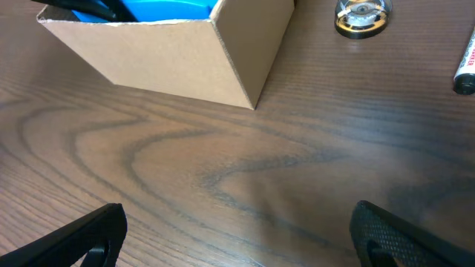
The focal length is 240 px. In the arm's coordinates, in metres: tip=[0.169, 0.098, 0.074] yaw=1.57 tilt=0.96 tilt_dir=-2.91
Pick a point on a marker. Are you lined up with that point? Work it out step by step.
Marker: at (464, 88)
Going straight down, the gripper lands at: (274, 239)
Error right in the image ≈ 0.141 m
Error up in the image ≈ 0.094 m
Image right, in the arm's axes = (cos(yaw), sin(yaw)) = (cos(1.57), sin(1.57)) = (0.001, 1.000)
Image up, in the arm's axes = (-sin(yaw), cos(yaw)) = (-1.000, 0.001)
Move = error right · image right + error up · image up = 0.141 · (0.001, 1.000) + 0.094 · (-1.000, 0.001) = (-0.094, 0.141) m
Goal = tip + move = (0.169, 0.098) + (-0.094, 0.141) = (0.075, 0.239) m
Distance to move = √((-0.094)² + 0.141²) = 0.169 m
Lined up (within 0.02 m)? 0.169 ≥ 0.02, so no
